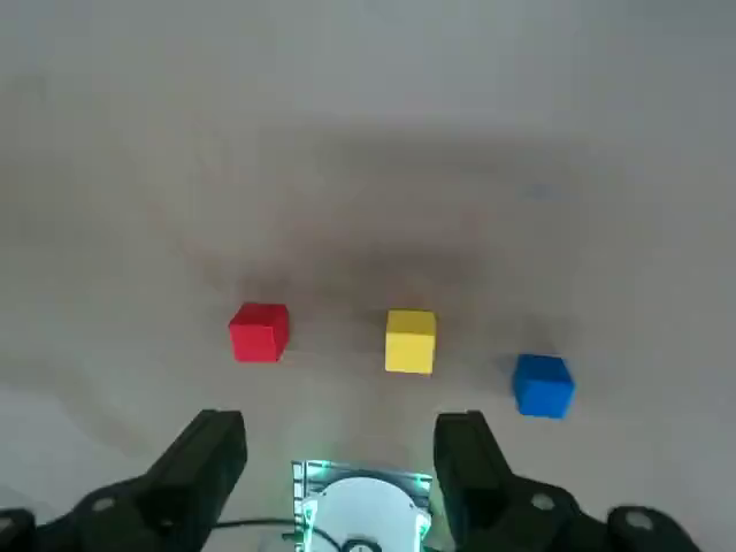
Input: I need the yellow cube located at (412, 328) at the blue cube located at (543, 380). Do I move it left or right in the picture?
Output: Right
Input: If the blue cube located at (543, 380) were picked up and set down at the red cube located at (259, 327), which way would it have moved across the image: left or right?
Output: Left
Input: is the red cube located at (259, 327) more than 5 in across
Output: No
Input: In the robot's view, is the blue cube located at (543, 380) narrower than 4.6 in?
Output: Yes
